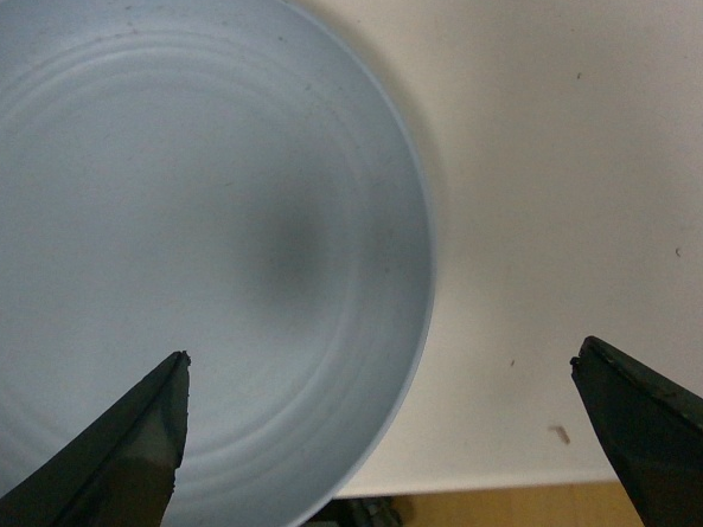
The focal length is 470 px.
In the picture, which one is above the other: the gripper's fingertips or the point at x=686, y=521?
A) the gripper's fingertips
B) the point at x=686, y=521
A) the gripper's fingertips
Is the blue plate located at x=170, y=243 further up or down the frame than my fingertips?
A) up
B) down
A) up
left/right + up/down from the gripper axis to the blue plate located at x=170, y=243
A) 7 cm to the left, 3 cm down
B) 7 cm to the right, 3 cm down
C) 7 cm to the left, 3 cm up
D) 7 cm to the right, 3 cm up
A) 7 cm to the left, 3 cm down
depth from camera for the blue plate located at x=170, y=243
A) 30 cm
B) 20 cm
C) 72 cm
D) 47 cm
B) 20 cm
